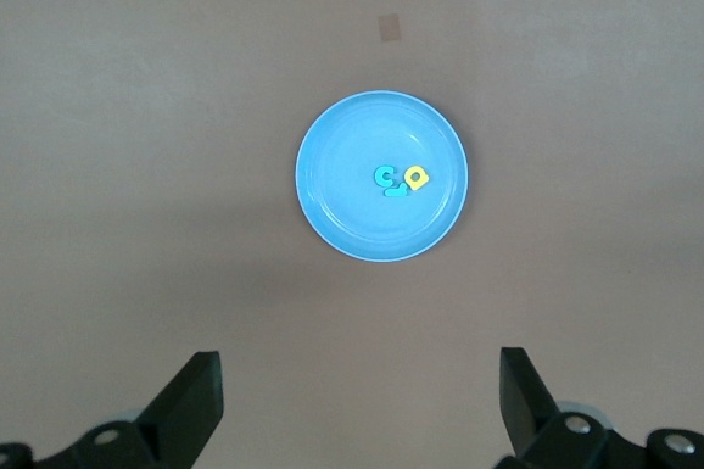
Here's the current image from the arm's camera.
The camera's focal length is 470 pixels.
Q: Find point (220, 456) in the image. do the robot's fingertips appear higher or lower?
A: Higher
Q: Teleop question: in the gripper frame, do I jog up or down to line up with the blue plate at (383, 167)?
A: Up
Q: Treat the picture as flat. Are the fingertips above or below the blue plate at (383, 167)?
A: Below
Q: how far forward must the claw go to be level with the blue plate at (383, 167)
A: Approx. 15.5 in
